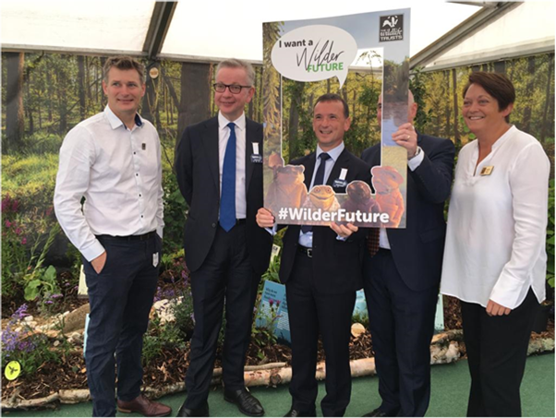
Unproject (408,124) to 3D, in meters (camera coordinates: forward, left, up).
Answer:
(2.39, -0.69, 0.45)

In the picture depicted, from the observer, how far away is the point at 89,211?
2.75 meters

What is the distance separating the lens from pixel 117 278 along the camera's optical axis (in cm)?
272

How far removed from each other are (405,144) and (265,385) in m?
2.25

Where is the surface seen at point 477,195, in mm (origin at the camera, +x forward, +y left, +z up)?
(2375, -1041, 72)

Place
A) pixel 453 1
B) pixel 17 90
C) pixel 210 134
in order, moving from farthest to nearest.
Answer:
pixel 17 90, pixel 453 1, pixel 210 134

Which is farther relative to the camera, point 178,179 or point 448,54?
point 448,54

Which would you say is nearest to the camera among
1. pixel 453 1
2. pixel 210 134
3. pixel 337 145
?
pixel 337 145

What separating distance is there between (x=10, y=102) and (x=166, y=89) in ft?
5.86

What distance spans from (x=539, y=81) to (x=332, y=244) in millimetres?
3622

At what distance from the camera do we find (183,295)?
13.4ft

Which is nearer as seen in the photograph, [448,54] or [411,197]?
[411,197]

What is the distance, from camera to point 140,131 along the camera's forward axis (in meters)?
2.90

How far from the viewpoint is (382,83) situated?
93.3 inches

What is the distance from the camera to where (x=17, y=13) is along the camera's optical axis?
454cm

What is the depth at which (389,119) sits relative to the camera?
94.6 inches

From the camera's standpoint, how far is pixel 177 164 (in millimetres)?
3168

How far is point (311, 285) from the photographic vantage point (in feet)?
9.07

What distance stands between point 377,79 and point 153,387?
8.88 feet

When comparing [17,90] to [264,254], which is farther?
[17,90]

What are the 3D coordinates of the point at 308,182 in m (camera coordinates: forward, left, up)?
(2.60, -0.18, 0.15)

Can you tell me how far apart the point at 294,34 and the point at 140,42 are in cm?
346

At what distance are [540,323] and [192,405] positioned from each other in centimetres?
351
